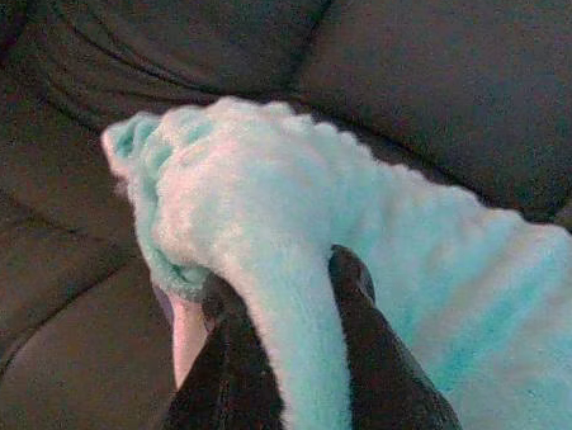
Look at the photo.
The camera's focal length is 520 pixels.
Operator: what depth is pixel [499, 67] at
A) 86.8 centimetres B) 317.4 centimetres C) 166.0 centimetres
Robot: A)
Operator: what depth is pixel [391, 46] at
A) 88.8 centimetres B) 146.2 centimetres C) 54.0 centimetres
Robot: A)
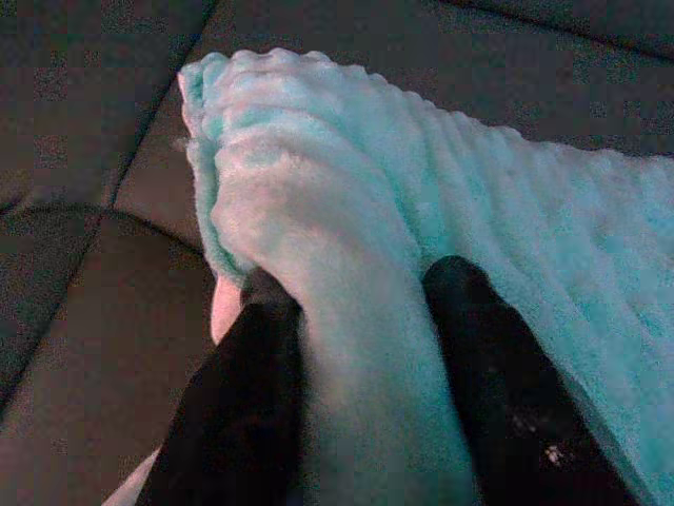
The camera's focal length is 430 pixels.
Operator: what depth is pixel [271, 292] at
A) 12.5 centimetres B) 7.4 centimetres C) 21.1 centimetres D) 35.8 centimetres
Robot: B)
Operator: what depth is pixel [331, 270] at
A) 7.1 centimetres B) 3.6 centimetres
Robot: A)
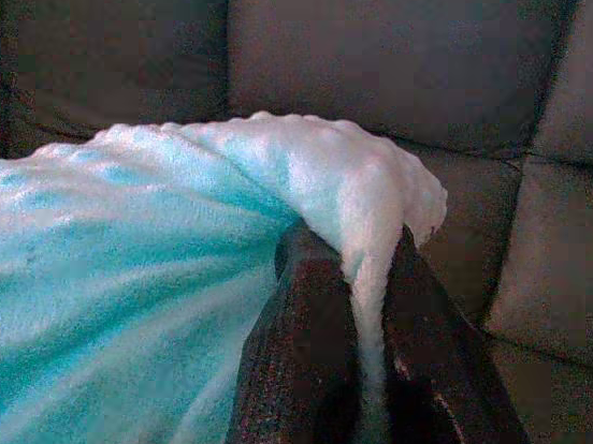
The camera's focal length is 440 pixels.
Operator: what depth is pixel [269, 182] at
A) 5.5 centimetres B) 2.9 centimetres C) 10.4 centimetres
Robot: C)
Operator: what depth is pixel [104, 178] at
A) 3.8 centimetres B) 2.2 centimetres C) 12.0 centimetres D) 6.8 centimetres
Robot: C)
